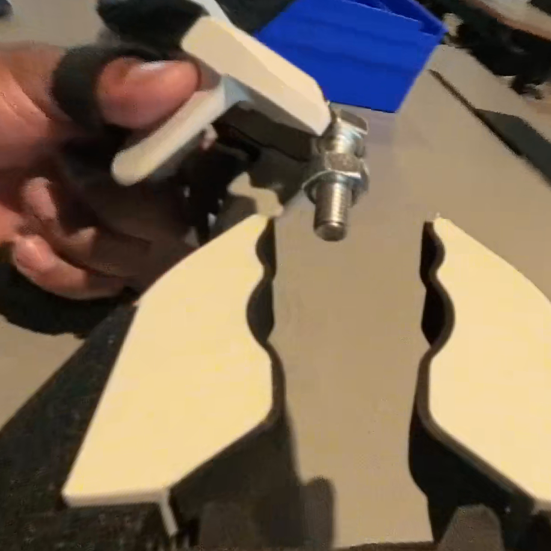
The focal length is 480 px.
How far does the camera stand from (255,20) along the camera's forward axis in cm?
24.5

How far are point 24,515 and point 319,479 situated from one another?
0.530 ft

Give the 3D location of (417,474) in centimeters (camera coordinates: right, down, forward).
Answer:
(2.3, 3.1, 7.6)

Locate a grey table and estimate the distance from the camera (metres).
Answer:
(346, 393), 0.242 metres

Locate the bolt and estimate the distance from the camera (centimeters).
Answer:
[329, 212], 12.4 centimeters

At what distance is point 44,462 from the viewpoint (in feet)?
0.232

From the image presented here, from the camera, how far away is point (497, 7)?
2.106 meters

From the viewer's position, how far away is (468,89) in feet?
2.217

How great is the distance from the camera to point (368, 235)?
1.133 feet

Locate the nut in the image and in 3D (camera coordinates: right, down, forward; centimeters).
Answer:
[337,171], at (1.8, -2.8, 12.6)

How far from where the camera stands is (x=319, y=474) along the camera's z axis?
0.210 metres

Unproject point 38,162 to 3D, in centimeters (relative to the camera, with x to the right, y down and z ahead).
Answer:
(-8.6, -4.4, 19.7)

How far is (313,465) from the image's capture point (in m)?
0.212

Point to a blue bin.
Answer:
[352,43]

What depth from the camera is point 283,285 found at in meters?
0.287
